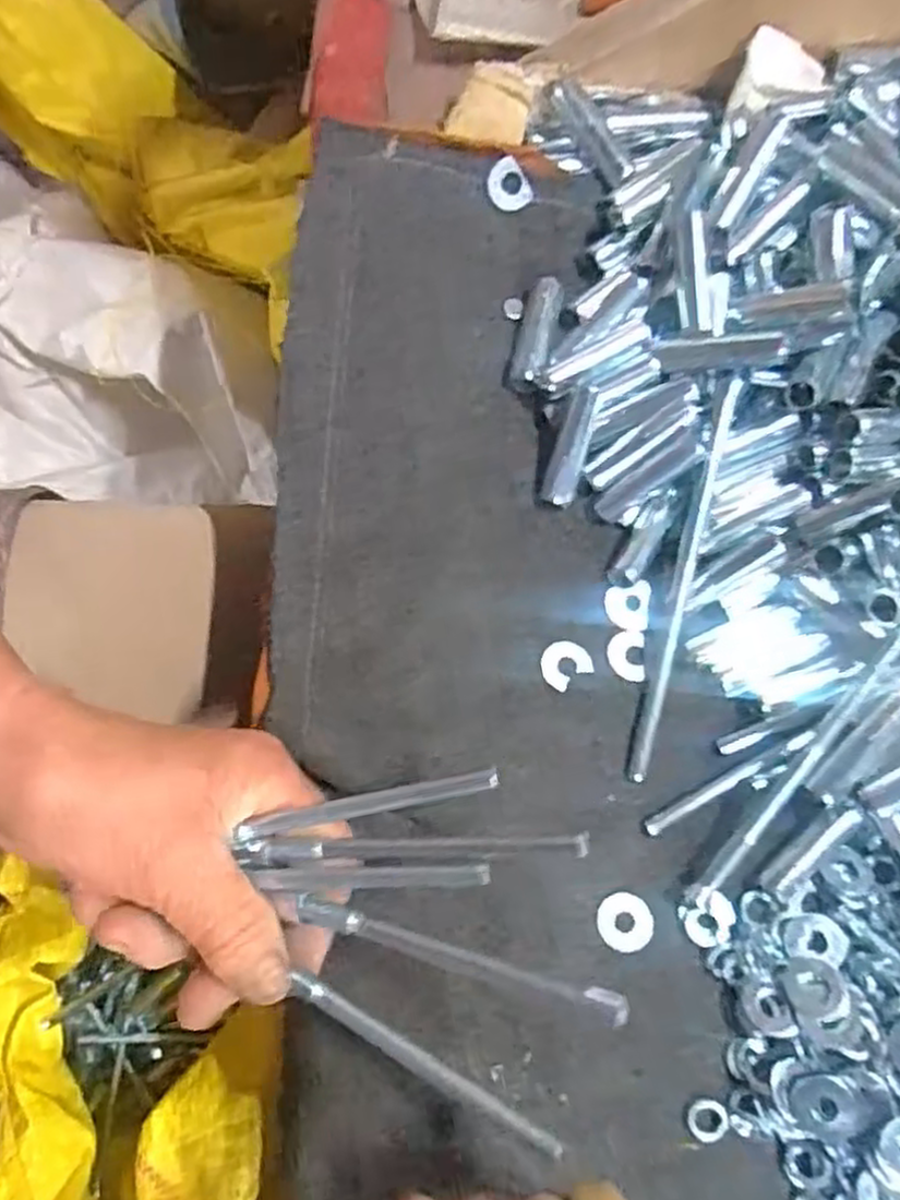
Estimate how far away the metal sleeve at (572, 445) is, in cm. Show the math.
Edges: (588, 384), (554, 507)
True span ≈ 4.7 cm
Apparent span = √((588 − 554)² + (507 − 384)²) = 128 px
Focal length ≈ 810 px
Depth = focal length × true span / apparent span = 810 × 4.7 / 128 = 29.7 cm
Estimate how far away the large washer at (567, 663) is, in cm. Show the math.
Edges: (543, 681), (587, 651)
True span ≈ 1.9 cm
Apparent span = √((587 − 543)² + (681 − 651)²) = 53 px
Depth = focal length × true span / apparent span = 810 × 1.9 / 53 = 29.0 cm
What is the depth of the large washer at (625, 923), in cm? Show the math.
Edges: (625, 891), (625, 954)
True span ≈ 2.2 cm
Apparent span = 954 − 891 = 63 px
Depth = focal length × true span / apparent span = 810 × 2.2 / 63 = 28.3 cm
